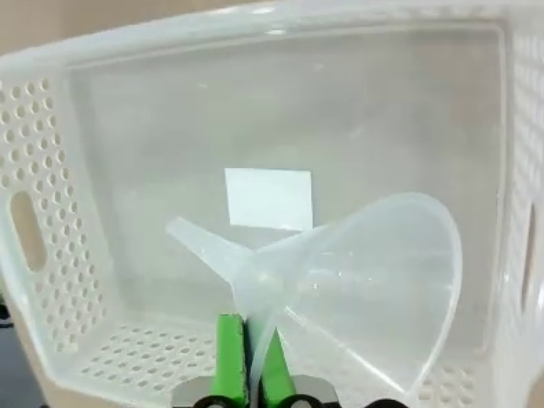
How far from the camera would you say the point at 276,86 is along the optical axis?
0.840 feet

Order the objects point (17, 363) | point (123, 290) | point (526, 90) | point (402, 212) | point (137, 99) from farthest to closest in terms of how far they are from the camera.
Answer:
1. point (17, 363)
2. point (123, 290)
3. point (137, 99)
4. point (402, 212)
5. point (526, 90)

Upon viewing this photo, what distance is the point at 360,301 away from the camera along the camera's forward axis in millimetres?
288

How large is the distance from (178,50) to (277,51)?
0.06 metres

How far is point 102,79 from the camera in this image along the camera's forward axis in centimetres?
28.9

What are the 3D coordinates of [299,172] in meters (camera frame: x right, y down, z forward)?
(0.015, -0.017, 0.271)

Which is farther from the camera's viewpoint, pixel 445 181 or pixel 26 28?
pixel 26 28

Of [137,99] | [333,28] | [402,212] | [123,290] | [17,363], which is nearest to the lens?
[333,28]

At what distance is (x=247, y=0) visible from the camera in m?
0.24

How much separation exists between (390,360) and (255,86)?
17.9 cm

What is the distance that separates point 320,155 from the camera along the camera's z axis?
0.26 metres

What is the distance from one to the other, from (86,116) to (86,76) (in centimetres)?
2.7

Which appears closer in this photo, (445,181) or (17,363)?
(445,181)

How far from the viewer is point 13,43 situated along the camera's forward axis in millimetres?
305

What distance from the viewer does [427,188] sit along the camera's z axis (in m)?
0.25

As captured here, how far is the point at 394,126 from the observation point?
0.24 metres

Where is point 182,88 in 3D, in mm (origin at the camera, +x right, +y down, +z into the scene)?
(-50, -66, 275)

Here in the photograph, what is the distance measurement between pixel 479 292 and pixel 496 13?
5.87 inches

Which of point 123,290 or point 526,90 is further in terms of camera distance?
point 123,290

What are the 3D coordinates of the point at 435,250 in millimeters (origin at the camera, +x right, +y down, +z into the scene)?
(90, 25, 262)

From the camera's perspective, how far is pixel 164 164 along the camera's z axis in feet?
0.98

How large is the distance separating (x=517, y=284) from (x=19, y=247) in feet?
0.91

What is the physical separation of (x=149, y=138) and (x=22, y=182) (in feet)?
0.27
